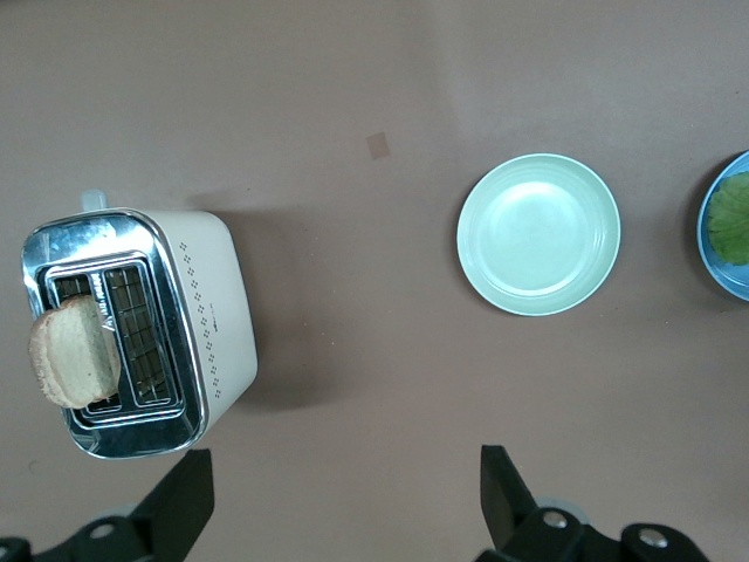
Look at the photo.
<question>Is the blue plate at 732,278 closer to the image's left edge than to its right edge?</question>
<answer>no</answer>
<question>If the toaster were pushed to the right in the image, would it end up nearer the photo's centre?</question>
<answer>yes</answer>
